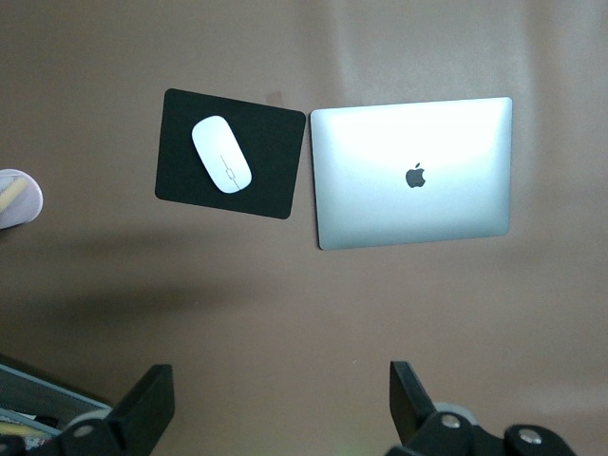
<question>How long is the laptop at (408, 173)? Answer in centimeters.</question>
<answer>30.0 centimeters</answer>
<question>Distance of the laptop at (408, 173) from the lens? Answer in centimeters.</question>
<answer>55.6 centimeters</answer>
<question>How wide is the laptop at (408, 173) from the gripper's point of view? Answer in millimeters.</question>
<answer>208 millimeters</answer>
